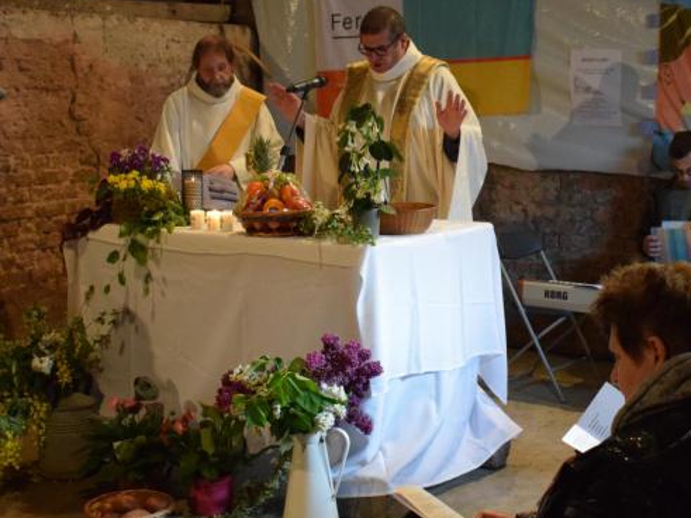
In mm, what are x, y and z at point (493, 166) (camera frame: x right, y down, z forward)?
(826, -515, 6543)

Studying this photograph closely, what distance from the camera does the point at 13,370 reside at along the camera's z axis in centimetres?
455

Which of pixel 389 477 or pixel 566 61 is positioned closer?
pixel 389 477

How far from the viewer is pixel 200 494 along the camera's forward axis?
160 inches

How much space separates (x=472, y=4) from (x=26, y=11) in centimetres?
232

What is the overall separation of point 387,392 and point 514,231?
2.24 metres

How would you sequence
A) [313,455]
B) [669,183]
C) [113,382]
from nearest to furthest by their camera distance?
[313,455]
[113,382]
[669,183]

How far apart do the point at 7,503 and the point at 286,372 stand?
4.09ft

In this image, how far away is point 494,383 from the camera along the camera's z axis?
4.55 m

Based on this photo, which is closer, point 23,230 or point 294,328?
point 294,328

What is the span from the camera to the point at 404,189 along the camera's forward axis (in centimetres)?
502

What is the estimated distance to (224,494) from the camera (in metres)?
4.08

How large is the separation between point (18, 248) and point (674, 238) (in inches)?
131

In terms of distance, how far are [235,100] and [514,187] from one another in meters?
1.77

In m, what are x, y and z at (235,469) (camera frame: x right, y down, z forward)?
(-0.39, 0.74, 4.18)

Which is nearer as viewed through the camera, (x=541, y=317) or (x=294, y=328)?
(x=294, y=328)

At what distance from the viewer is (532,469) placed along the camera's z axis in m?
4.56

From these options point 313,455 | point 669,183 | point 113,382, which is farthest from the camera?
point 669,183

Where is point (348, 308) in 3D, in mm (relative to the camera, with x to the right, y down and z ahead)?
(10, 165, 3902)

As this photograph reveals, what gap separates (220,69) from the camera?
5.42 m

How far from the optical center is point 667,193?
5579mm

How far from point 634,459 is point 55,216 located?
197 inches

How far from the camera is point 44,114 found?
6257 millimetres
